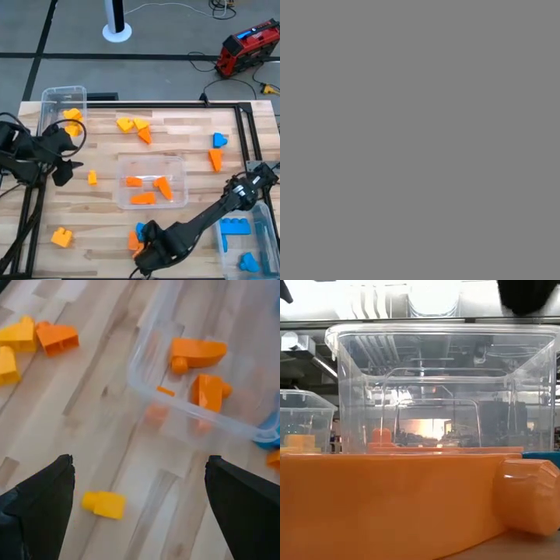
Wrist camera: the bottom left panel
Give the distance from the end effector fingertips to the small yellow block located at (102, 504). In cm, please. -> around 24.8 centimeters
